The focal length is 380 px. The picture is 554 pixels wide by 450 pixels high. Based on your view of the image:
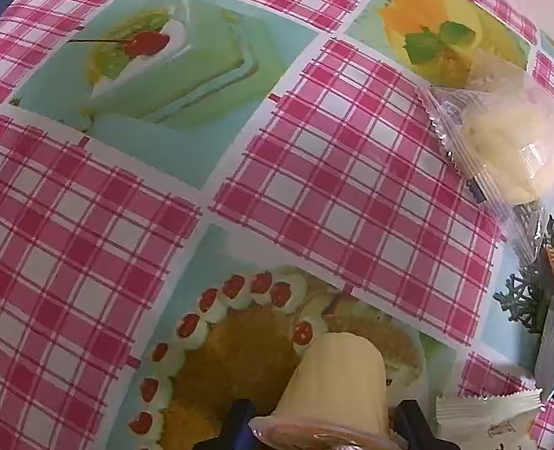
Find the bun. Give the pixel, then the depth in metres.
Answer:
[508,150], 0.140 metres

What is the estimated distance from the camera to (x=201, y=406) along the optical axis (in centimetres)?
11.6

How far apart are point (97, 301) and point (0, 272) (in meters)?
0.046

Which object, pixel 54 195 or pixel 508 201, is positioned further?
pixel 508 201

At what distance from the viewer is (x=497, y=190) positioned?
145 mm

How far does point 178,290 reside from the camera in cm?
12.9

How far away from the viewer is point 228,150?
152 mm

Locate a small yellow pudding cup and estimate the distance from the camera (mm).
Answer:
(333, 395), 96 mm

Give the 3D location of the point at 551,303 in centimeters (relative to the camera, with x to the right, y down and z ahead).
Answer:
(14.1, 3.3, 15.5)

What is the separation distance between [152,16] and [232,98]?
0.076 meters

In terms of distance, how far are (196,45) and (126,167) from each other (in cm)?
7.3

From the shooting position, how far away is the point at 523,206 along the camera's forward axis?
0.162 m

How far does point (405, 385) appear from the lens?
5.13 inches

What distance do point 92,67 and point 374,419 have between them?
0.187 meters

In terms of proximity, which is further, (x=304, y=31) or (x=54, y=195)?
(x=304, y=31)

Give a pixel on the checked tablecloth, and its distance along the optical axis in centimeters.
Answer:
(35,236), 12.6 centimeters

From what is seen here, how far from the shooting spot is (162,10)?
0.175 metres

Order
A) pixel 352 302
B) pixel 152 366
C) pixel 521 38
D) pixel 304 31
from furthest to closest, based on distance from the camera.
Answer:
1. pixel 521 38
2. pixel 304 31
3. pixel 352 302
4. pixel 152 366

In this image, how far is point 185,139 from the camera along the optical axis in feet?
0.492

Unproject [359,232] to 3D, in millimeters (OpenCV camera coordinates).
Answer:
(33, 3, 150)
